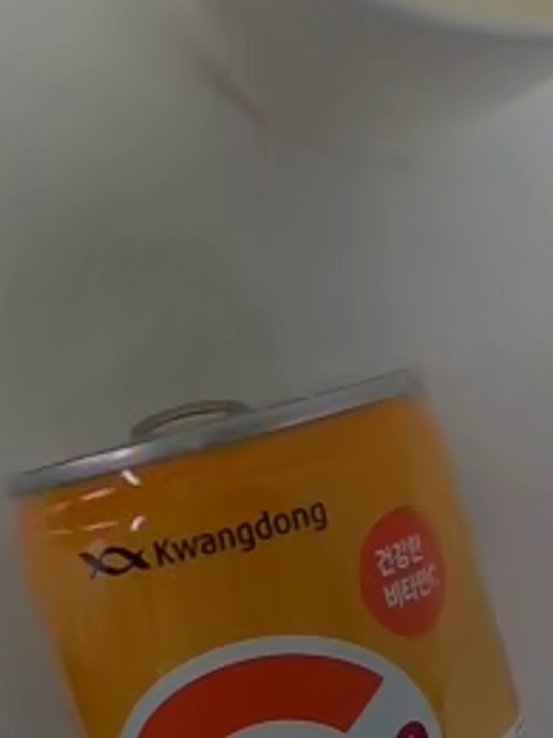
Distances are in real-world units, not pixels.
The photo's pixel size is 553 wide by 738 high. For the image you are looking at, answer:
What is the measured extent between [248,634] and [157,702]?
0.039 feet

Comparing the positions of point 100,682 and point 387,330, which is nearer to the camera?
point 100,682

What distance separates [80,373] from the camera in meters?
0.16

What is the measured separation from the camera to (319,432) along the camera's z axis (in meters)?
0.11

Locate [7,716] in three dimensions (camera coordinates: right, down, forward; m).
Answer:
(-0.038, 0.050, 0.159)

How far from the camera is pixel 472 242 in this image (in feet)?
0.55

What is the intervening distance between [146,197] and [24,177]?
0.058ft

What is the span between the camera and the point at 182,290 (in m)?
0.17

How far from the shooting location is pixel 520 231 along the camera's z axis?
16.9 cm

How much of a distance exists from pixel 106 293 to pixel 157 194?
0.65 inches

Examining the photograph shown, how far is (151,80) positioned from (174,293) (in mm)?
32

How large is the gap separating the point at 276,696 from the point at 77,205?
0.08 meters

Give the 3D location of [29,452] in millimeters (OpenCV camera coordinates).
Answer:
(-35, 12, 162)

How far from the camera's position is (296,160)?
0.549 ft

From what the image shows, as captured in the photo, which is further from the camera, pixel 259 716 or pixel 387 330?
pixel 387 330

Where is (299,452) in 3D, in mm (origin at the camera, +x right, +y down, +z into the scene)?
(2, 9, 113)

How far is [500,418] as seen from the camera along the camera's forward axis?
167 millimetres

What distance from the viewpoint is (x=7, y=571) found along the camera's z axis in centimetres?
16.1

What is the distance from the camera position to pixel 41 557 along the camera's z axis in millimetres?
121

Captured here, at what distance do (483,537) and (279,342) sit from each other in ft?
0.14
